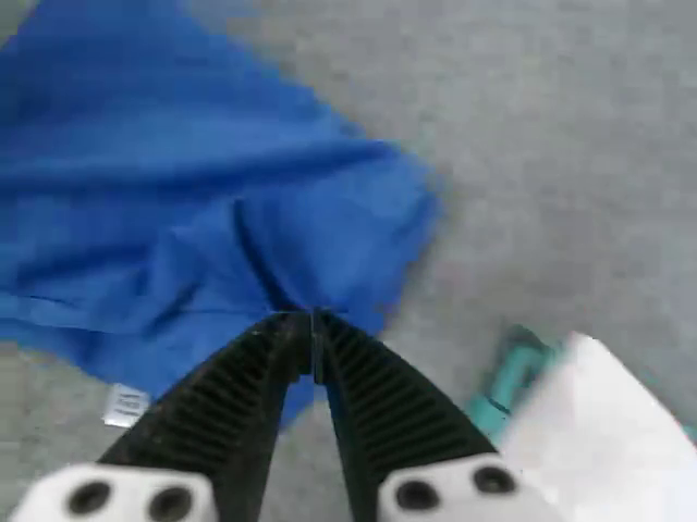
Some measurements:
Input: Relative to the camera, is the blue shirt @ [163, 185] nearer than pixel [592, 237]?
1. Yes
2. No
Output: 1
